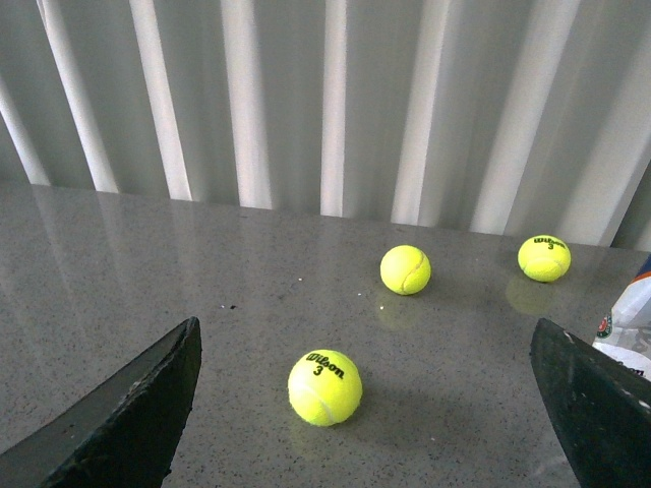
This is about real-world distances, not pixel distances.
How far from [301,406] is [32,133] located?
80.0 centimetres

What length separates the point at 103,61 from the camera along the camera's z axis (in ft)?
2.244

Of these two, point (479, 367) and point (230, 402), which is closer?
point (230, 402)

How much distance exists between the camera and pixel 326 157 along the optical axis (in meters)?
0.699

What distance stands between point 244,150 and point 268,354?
40.4 centimetres

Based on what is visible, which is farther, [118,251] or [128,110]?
[128,110]

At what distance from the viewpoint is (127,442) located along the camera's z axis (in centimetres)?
6.9

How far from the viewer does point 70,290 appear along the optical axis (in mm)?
541

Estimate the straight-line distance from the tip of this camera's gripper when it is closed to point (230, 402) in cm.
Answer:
34.1

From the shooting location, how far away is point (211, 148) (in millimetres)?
751

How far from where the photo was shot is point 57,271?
577 millimetres

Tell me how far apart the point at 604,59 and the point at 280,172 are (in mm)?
516

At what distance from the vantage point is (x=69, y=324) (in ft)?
1.588

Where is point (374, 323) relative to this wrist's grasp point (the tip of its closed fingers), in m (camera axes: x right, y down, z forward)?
(0.053, 0.071, 0.407)

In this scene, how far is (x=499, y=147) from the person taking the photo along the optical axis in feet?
2.115

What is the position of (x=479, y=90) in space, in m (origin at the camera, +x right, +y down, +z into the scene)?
(0.232, -0.240, 0.607)

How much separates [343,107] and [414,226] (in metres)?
0.246

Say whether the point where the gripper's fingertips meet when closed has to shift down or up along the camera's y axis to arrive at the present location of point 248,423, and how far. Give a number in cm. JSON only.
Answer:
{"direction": "down", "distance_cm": 14.1}

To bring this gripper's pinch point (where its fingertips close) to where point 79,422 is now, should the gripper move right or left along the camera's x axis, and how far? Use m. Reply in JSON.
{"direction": "left", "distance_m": 0.049}

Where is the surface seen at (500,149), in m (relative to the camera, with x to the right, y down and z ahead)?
(0.281, -0.160, 0.646)

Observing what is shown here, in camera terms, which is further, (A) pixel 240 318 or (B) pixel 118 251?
(B) pixel 118 251

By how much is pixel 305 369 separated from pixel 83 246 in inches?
18.44

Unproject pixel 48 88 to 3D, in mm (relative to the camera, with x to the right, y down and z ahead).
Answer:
(-504, -294, 732)

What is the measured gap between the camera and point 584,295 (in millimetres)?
581

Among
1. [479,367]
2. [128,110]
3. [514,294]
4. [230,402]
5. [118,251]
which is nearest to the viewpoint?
[230,402]

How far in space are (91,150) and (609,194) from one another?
0.931 meters

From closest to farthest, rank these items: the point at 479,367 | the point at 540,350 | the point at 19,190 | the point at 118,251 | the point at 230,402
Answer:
the point at 540,350
the point at 230,402
the point at 479,367
the point at 118,251
the point at 19,190
